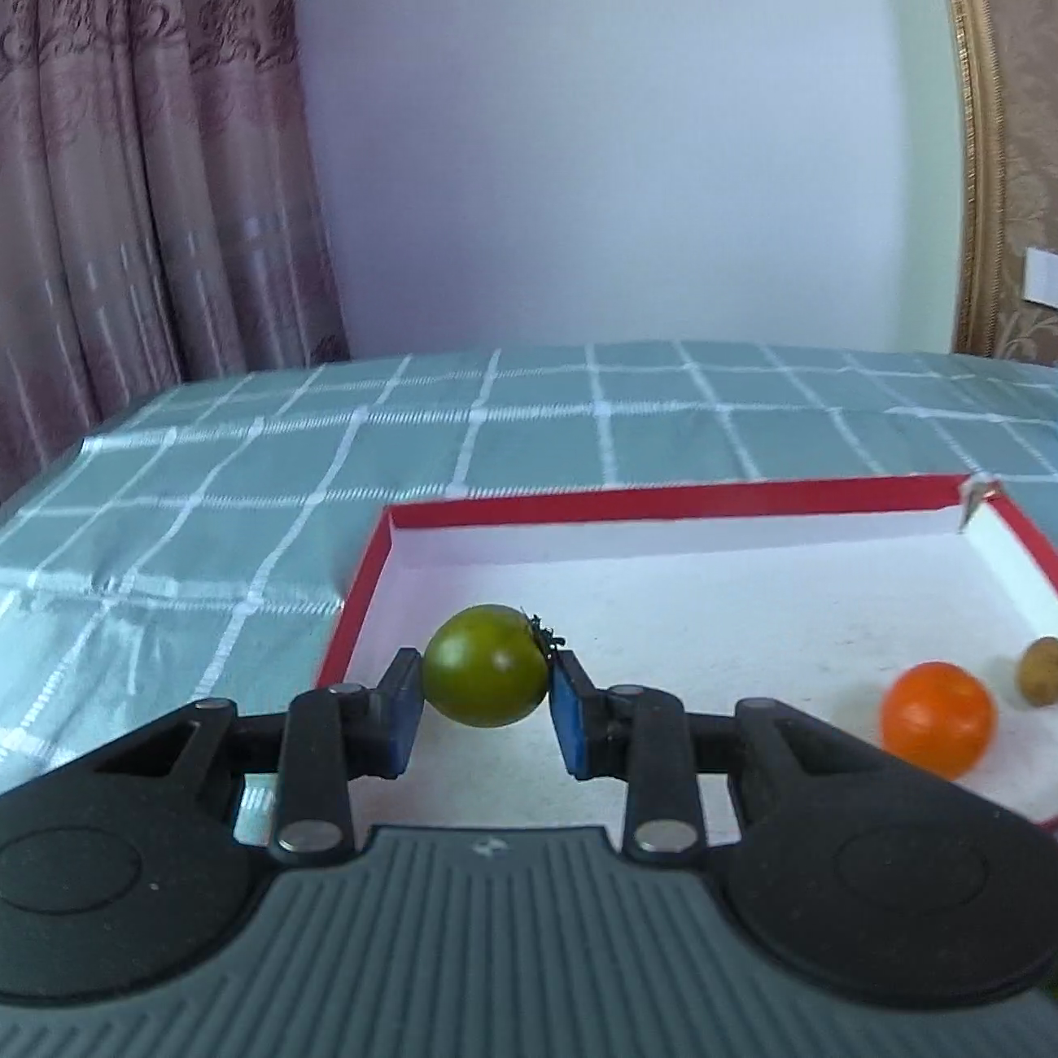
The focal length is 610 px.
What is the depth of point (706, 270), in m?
0.96
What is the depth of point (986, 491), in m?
0.25
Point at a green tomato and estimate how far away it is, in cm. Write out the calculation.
Position in the image: (486, 662)
Opposite edges: (485, 605), (485, 727)
Apparent size = 727 − 605 = 122 px
Real size ≈ 2.9 cm
Depth = focal length × real size / apparent size = 610 × 2.9 / 122 = 14.5 cm
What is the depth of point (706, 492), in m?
0.27
